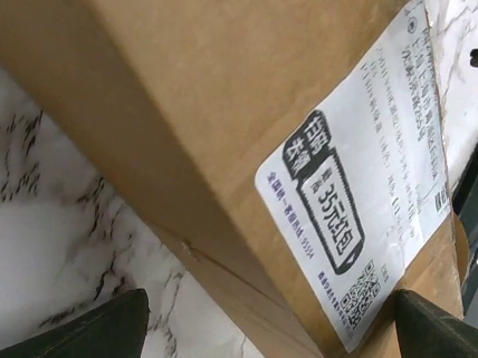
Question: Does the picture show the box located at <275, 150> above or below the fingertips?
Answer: above

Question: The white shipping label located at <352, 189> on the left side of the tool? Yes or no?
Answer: no

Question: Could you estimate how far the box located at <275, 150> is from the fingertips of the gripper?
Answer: 7.6 centimetres

